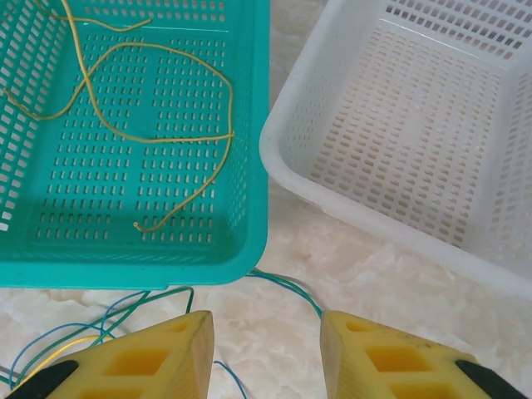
Does the white basket @ column 397, row 128 sit on the left-hand side of the gripper in this picture? No.
I'm aiming for the teal basket @ column 78, row 183: left or right from here? Reply in plain English. The lateral correction needed for the teal basket @ column 78, row 183 is to the left.
What's the z-distance of the white basket @ column 397, row 128 from the camera? Reply in plain English. The white basket @ column 397, row 128 is at a depth of 37 cm.
